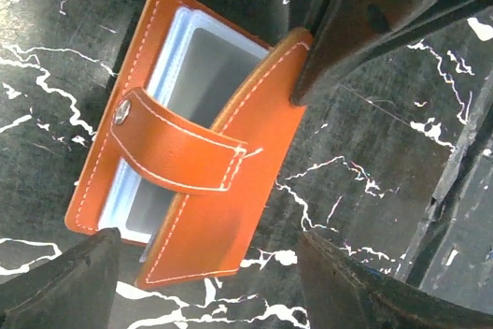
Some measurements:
[request] How far am I from the wallet, measured at the fingertips, in mm?
[reply] 16 millimetres
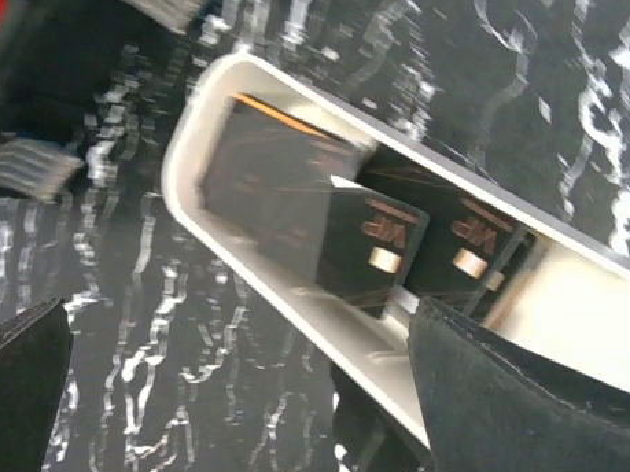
[request] How far am I from the white tray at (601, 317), measured at the fingertips, in mm?
[reply] 203 millimetres
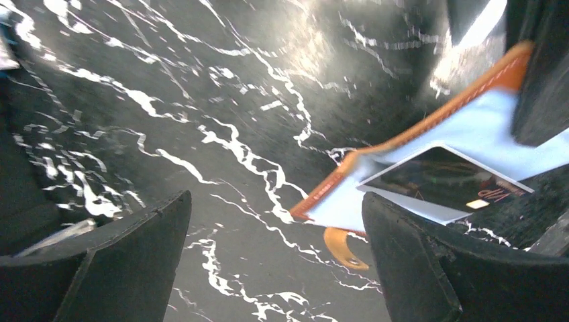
[request] How far am I from the black credit card, measured at the fingertips, in mm?
[reply] 85 millimetres
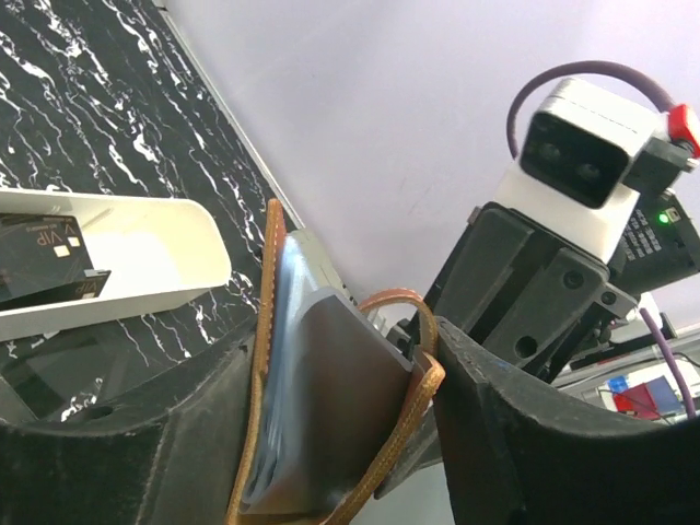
[request] How far am I from the wallet, measured at the fingertips, in mm?
[reply] 28 millimetres
